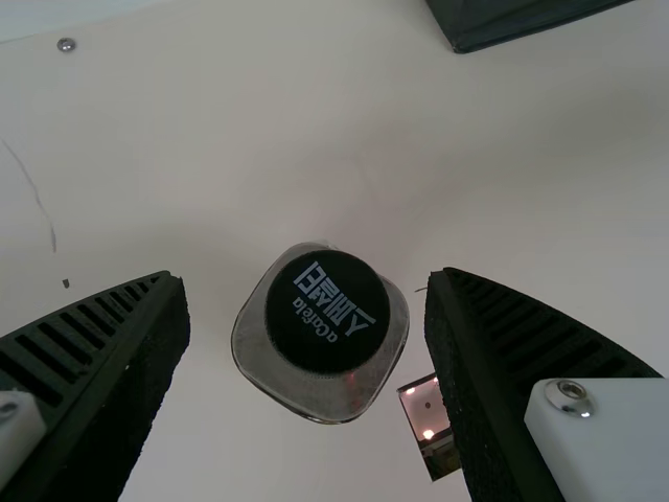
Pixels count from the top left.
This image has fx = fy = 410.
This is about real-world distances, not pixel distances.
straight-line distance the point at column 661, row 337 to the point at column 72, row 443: 0.37 m
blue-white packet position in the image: No blue-white packet visible
